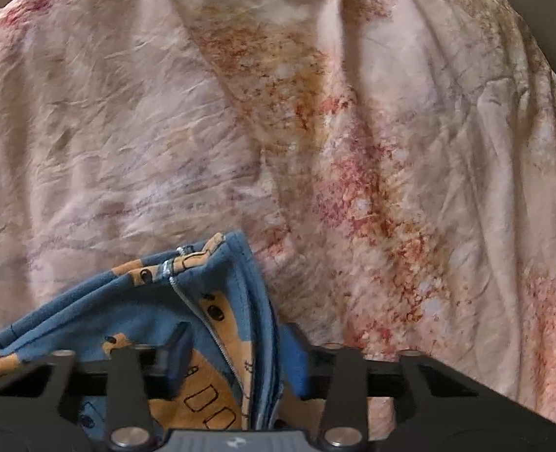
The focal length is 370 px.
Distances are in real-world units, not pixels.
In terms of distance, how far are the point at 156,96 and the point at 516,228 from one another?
0.951 feet

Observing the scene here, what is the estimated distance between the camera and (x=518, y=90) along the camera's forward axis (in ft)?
0.980

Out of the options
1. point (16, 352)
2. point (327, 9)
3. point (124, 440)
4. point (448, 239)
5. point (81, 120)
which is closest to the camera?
point (124, 440)

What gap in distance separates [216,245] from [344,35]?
7.88 inches

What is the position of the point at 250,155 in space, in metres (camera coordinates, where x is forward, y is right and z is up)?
(0.204, -0.015, 0.040)

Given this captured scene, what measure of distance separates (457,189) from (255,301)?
177 millimetres

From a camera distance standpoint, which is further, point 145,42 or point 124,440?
point 145,42

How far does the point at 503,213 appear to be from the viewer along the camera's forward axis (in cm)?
25.2

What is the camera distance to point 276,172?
0.213 metres

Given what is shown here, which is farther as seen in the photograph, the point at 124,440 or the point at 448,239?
the point at 448,239

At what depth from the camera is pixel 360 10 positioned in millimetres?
284

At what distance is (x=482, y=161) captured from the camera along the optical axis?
0.260 m

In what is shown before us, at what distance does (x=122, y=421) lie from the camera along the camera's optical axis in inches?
2.32

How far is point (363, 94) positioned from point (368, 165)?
0.198 ft

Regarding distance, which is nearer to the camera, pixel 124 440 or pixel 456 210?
pixel 124 440

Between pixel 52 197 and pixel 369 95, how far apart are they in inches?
8.84

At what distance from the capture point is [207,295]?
17.1 centimetres

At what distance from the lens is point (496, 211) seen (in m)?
0.252

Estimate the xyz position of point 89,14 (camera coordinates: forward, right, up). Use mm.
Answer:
(203, -130, 154)

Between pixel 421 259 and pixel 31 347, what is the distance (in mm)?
234

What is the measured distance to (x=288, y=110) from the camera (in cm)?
24.1

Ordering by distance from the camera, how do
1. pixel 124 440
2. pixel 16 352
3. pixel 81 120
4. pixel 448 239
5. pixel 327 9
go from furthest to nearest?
1. pixel 327 9
2. pixel 448 239
3. pixel 81 120
4. pixel 16 352
5. pixel 124 440

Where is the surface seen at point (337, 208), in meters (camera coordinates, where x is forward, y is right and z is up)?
(0.232, 0.038, 0.011)
